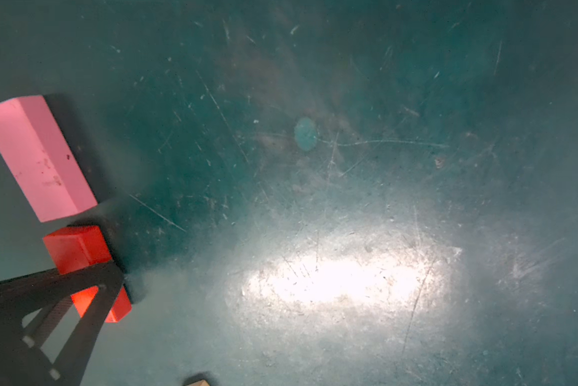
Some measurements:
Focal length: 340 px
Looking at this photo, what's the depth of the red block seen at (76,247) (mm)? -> About 201 millimetres
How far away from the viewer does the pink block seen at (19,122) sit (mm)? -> About 174 millimetres
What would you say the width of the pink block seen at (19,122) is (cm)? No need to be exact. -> About 3 centimetres
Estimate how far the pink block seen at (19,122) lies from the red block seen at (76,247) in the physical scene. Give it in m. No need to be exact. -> About 0.07 metres
